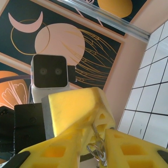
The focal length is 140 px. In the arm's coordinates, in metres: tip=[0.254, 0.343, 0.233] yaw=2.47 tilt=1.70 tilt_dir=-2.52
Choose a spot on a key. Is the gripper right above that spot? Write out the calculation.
Key: pixel (96, 130)
Where the gripper would land: (93, 136)
Gap right in the picture ≈ 0.003 m
Gap up in the picture ≈ 0.002 m
Picture right, in the arm's axes = (cos(yaw), sin(yaw)) = (cos(2.47), sin(2.47)) = (-0.783, 0.622)
Picture up, in the arm's axes = (-sin(yaw), cos(yaw)) = (-0.622, -0.783)
Move = gap right × picture right + gap up × picture up = 0.003 × (-0.783, 0.622) + 0.002 × (-0.622, -0.783) = (-0.004, 0.000) m
Goal = tip + move = (0.254, 0.343) + (-0.004, 0.000) = (0.250, 0.343) m
Distance to move = √((-0.004)² + 0.000²) = 0.004 m
Lined up (within 0.02 m)? 0.004 < 0.02, so yes
